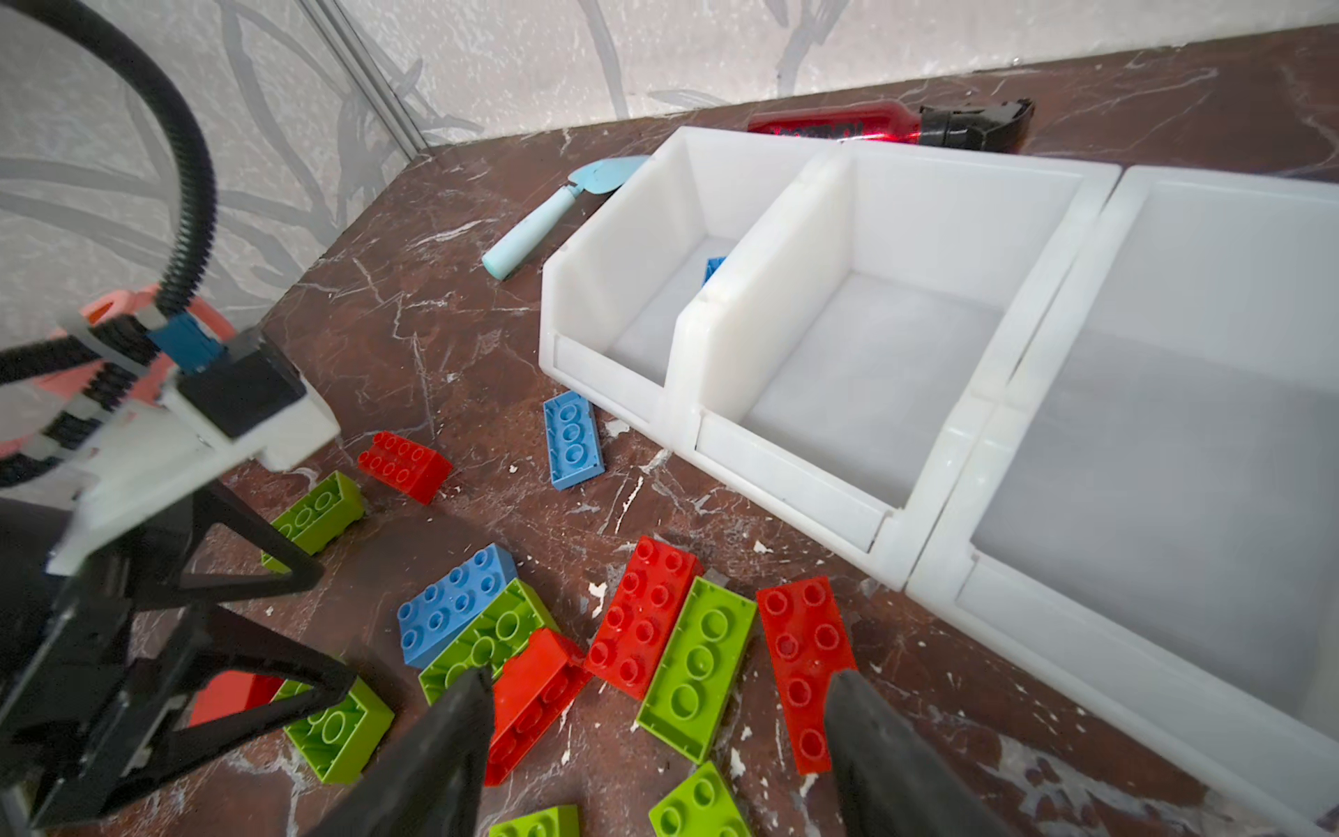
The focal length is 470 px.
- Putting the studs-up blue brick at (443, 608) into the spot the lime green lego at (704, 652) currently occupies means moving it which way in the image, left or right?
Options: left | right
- right
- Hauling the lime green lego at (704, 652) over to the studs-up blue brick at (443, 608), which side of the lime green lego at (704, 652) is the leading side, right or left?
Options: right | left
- left
